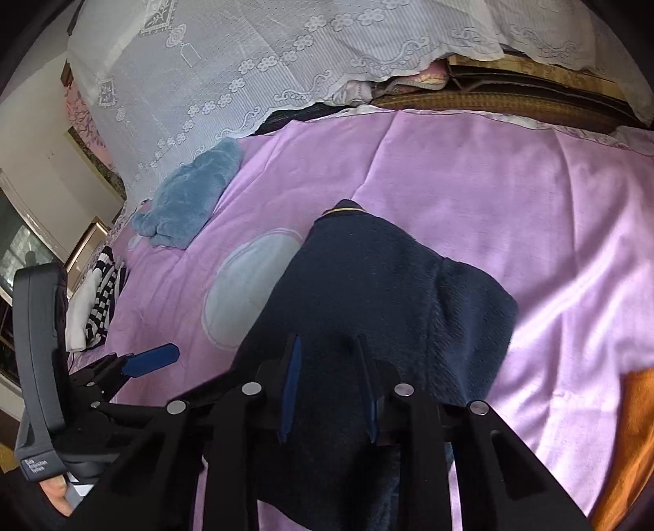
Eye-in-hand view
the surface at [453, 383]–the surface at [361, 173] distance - 0.283m
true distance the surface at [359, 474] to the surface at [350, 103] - 0.622m
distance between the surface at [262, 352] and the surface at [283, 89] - 0.610m
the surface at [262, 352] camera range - 0.154m
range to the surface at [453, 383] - 0.114m
